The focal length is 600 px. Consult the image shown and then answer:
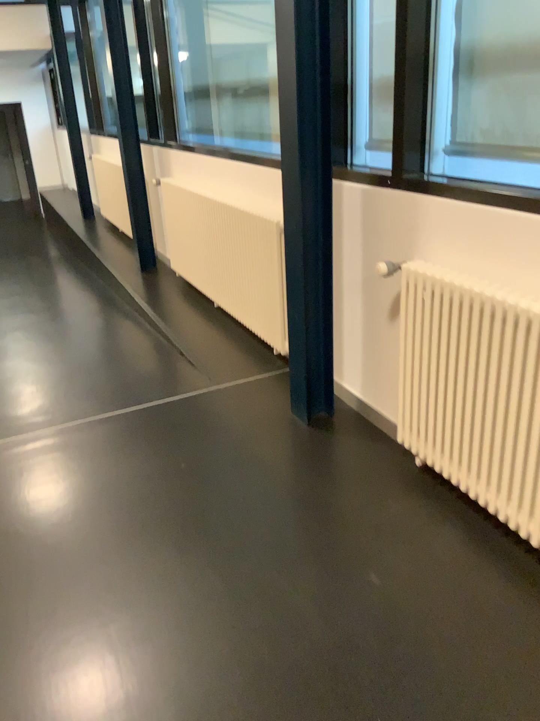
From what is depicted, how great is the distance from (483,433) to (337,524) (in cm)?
62

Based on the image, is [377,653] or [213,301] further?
[213,301]

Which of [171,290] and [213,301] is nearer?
[213,301]

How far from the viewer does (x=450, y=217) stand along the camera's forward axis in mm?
2033

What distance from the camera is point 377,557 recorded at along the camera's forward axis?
78.8 inches

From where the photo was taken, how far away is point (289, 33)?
222 centimetres

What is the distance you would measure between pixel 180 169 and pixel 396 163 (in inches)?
106

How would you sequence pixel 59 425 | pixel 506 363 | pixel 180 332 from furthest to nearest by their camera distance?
pixel 180 332
pixel 59 425
pixel 506 363

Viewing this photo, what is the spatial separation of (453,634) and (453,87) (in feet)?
6.02

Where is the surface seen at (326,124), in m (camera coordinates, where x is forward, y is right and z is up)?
(2.37, 0.23, 0.90)

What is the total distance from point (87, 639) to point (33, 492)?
868mm

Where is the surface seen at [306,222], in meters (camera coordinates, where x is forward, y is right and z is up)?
(2.52, 0.16, 0.55)

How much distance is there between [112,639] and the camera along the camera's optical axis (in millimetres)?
1751

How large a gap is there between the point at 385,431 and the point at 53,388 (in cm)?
194

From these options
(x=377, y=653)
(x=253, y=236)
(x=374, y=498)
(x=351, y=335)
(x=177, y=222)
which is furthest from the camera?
(x=177, y=222)

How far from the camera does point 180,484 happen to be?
96.9 inches

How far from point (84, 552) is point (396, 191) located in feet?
5.71

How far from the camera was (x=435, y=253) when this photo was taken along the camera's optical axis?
84.1 inches

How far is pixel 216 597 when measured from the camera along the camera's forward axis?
6.16 feet

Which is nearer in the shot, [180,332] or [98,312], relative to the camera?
[180,332]

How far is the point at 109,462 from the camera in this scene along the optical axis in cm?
265

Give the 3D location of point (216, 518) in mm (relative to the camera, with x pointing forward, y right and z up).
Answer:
(2244, -195, -619)

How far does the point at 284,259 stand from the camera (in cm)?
277
